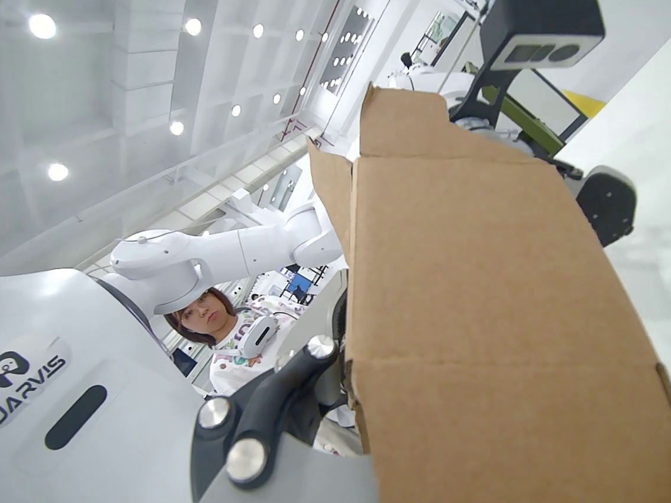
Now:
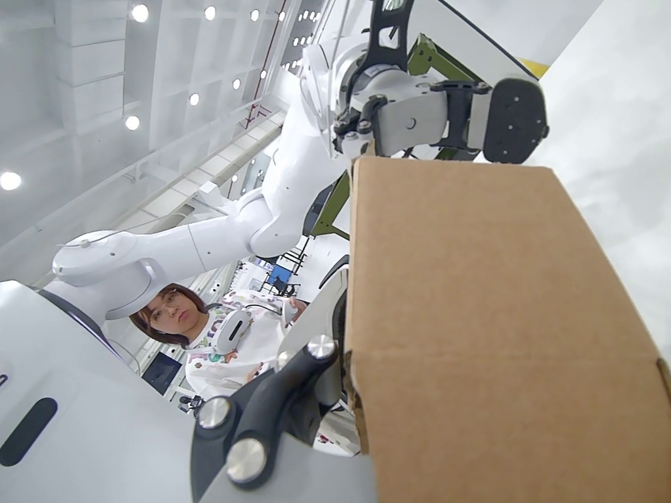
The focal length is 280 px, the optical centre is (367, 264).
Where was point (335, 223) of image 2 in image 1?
hidden
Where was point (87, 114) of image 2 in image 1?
[136, 116]
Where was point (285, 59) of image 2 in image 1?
[324, 78]
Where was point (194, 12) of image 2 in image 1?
[243, 29]
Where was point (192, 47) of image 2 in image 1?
[239, 62]
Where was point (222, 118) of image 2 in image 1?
[260, 129]
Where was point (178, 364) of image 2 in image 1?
[194, 362]
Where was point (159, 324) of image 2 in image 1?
[189, 322]
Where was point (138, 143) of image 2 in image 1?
[180, 148]
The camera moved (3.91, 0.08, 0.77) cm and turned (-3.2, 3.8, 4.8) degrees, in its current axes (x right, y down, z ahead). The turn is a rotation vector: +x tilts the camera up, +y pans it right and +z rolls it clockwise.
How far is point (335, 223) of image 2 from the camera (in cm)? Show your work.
In image 1: hidden, so can't triangulate
Depth: about 103.1 cm
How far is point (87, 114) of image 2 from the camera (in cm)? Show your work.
In image 1: (136, 116)
Lens distortion: too large to triangulate
Depth: about 337.5 cm
